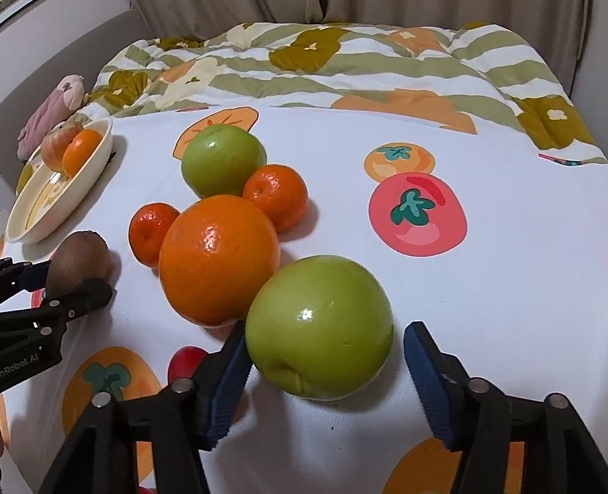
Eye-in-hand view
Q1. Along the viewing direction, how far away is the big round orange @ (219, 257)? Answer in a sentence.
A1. The big round orange @ (219, 257) is at a depth of 4.4 in.

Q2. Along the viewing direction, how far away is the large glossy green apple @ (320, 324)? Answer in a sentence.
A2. The large glossy green apple @ (320, 324) is at a depth of 3.4 in.

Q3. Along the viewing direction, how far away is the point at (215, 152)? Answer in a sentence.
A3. The point at (215, 152) is at a depth of 6.2 in.

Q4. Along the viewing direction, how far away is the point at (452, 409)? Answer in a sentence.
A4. The point at (452, 409) is at a depth of 2.4 in.

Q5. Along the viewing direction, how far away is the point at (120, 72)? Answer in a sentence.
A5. The point at (120, 72) is at a depth of 36.8 in.

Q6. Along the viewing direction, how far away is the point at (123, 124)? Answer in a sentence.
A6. The point at (123, 124) is at a depth of 13.4 in.

